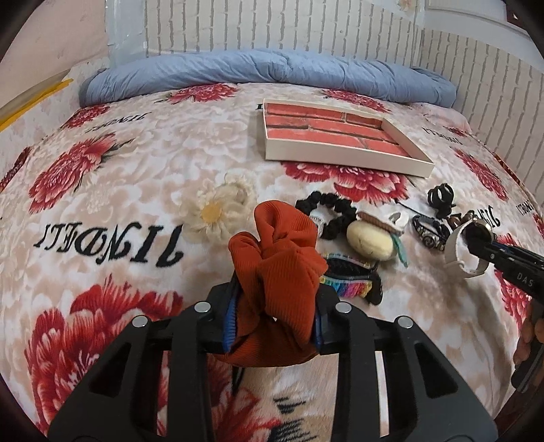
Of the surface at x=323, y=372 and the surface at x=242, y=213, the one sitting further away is the surface at x=242, y=213.
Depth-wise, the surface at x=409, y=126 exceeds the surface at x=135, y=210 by 32.8 centimetres.
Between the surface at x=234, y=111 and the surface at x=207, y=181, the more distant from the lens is the surface at x=234, y=111.
